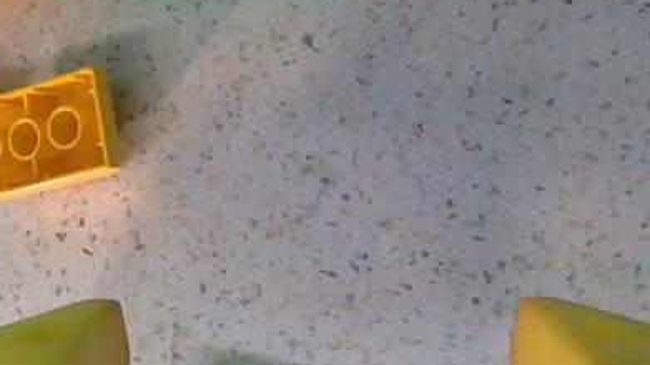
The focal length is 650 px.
If the gripper wants to line up with the yellow lego at (42, 135), which way should it move laterally? Answer: left
Does a forward move of 20 cm take the gripper's fingertips past the yellow lego at (42, 135)? Answer: yes
